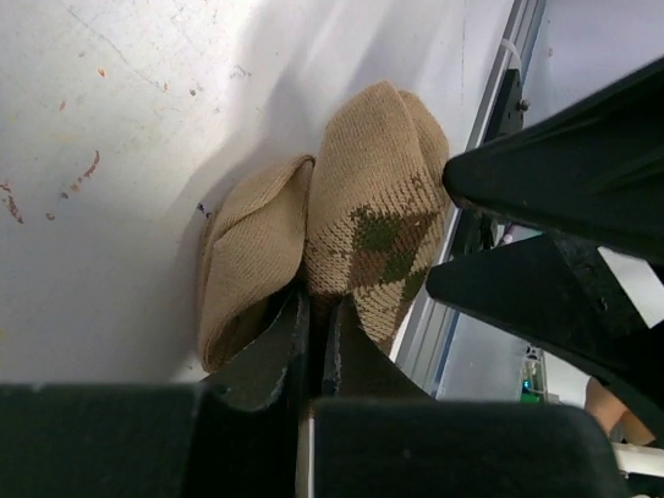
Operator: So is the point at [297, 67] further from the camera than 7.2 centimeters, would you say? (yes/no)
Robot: yes
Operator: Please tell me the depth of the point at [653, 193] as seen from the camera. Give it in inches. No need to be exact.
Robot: Maybe 5 inches.
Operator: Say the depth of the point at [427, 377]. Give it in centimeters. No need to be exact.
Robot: 34 centimeters, roughly.
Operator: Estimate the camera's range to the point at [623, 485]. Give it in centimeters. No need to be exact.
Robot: About 3 centimeters.
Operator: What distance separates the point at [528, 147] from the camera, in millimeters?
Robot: It's 134 millimeters away.
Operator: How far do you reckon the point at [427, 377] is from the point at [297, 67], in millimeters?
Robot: 242 millimeters or so.
